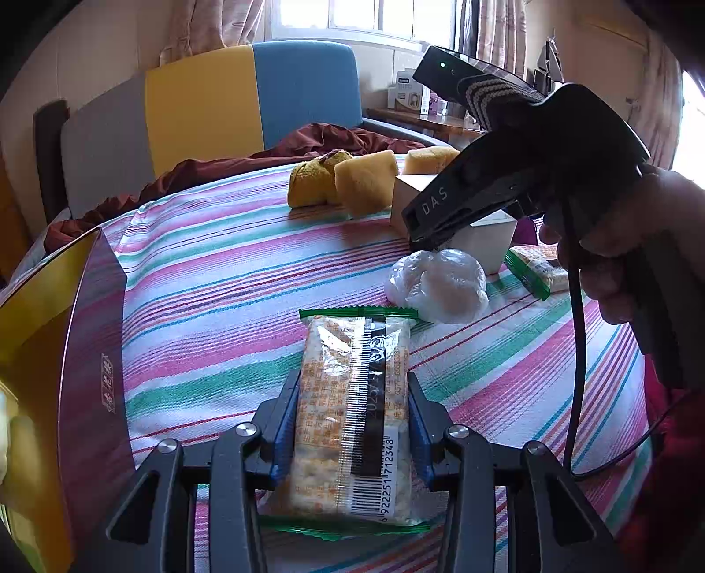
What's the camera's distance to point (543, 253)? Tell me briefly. It's roughly 7.6 in from the lens.
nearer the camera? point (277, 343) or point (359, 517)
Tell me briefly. Point (359, 517) sits closer.
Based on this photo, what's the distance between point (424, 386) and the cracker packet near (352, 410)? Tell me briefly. 1.9 in
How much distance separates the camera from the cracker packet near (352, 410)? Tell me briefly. It's about 3.7 in away.
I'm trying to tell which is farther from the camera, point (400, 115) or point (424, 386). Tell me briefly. I'd go with point (400, 115).
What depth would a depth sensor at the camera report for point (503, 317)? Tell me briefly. Looks like 6.4 in.
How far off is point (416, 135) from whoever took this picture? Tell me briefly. 25.7 in.
